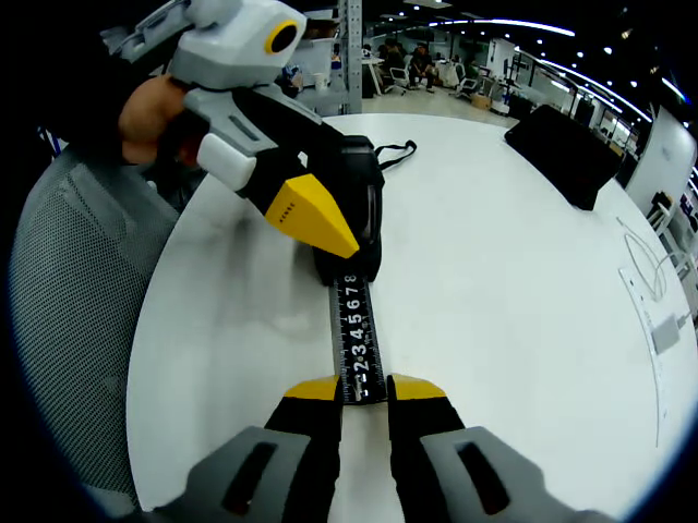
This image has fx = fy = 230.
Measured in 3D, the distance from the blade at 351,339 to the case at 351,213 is 7.0 cm.
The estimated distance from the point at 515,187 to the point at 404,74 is 452.3 cm.
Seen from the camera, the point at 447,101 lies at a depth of 323.8 cm.
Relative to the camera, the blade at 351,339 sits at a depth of 12.3 cm.
